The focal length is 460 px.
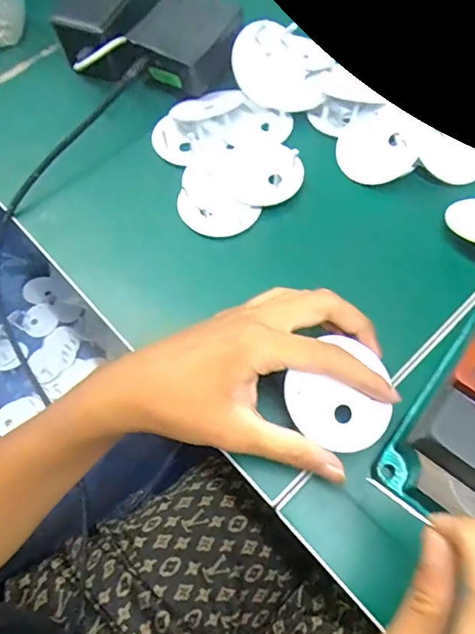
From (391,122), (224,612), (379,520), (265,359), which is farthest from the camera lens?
(224,612)

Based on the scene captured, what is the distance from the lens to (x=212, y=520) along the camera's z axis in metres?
0.423

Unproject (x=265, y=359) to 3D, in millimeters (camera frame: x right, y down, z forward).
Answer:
(15, 22, 241)

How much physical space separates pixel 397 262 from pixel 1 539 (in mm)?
320

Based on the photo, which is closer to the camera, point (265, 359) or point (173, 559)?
point (265, 359)

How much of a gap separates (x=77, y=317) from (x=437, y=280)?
0.600 metres

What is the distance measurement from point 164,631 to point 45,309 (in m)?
0.566

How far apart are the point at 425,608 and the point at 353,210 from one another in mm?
257

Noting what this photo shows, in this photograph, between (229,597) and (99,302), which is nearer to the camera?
(99,302)

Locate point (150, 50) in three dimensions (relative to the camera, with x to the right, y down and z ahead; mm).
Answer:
(-71, -216, 376)

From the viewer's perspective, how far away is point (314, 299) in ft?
0.853

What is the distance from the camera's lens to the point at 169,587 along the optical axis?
38.9 cm

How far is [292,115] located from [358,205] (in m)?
0.100

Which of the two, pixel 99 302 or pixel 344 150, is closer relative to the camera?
pixel 99 302

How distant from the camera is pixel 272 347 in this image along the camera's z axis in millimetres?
240

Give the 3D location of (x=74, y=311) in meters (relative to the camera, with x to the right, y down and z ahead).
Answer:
(-0.270, -0.010, 0.766)

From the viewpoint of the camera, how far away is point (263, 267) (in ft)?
1.135

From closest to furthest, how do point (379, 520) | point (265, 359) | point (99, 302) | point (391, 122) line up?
point (265, 359), point (379, 520), point (99, 302), point (391, 122)

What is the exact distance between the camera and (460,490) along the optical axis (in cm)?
24.0

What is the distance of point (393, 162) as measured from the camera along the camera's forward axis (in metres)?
0.346

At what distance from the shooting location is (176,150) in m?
0.367

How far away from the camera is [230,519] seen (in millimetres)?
425

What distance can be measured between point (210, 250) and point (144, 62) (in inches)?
6.80
